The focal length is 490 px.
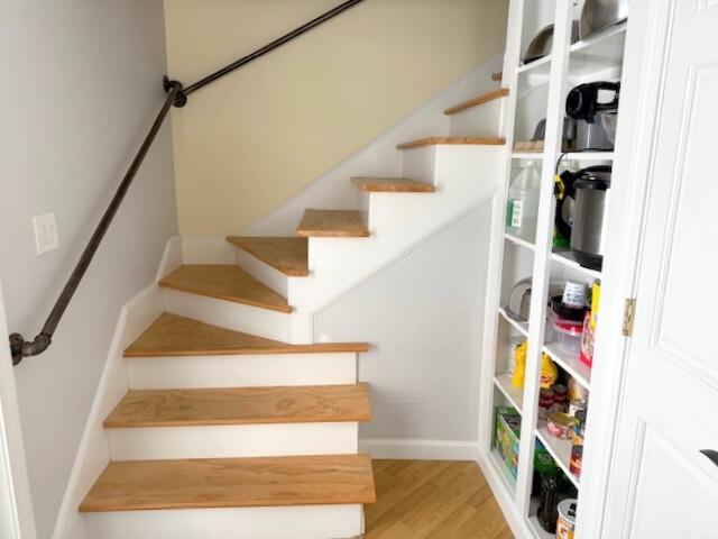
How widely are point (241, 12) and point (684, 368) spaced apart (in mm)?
2583

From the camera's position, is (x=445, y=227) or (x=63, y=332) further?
(x=445, y=227)

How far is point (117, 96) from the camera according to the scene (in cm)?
197

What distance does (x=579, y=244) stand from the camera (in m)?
1.39

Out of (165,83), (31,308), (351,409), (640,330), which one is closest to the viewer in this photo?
(640,330)

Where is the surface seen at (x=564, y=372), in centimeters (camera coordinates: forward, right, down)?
(187, 79, 40)

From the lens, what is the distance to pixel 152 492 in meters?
1.70

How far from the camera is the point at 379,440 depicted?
88.8 inches

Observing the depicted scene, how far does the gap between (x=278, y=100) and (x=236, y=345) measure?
4.60 ft

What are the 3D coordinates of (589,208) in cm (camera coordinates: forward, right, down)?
(134, 64, -17)

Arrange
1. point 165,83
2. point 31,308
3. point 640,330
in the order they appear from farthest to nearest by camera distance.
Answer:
point 165,83, point 31,308, point 640,330

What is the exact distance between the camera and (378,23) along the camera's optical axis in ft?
8.62

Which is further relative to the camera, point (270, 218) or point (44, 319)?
point (270, 218)

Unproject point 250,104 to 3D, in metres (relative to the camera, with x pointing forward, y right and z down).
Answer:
(2.68, -0.60, -0.91)

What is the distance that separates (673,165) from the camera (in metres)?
1.03

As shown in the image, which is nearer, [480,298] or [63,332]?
[63,332]

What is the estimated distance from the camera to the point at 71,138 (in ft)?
5.27

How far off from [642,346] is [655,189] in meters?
0.36

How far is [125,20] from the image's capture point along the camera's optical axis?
206 centimetres

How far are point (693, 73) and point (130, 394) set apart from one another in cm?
212

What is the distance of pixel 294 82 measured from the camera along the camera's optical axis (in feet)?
8.76

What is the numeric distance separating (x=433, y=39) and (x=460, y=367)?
5.78ft

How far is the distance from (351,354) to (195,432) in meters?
0.69
